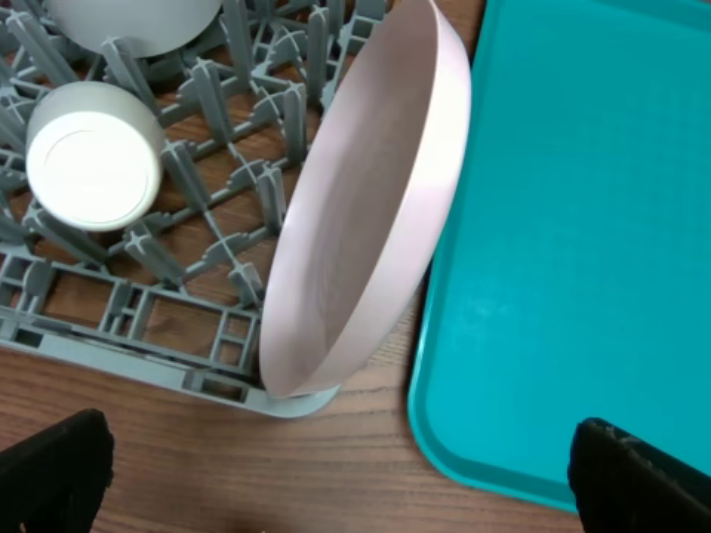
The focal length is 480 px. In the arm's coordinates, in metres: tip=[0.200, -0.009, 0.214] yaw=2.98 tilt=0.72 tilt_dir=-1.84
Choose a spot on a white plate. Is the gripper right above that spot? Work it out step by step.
White plate: at (365, 222)
Spot straight below the gripper: (314, 413)
Gap right in the image ≈ 0.024 m
Gap up in the image ≈ 0.092 m
Image right, in the arm's axes = (cos(yaw), sin(yaw)) = (cos(2.98), sin(2.98)) = (-0.987, 0.161)
Image up, in the arm's axes = (-sin(yaw), cos(yaw)) = (-0.161, -0.987)
Move = gap right · image right + gap up · image up = 0.024 · (-0.987, 0.161) + 0.092 · (-0.161, -0.987) = (-0.038, -0.087) m
Goal = tip + move = (0.200, -0.009) + (-0.038, -0.087) = (0.162, -0.096) m
Length of the move = √((-0.038)² + (-0.087)²) = 0.095 m
Lined up (within 0.02 m)? 0.095 ≥ 0.02, so no
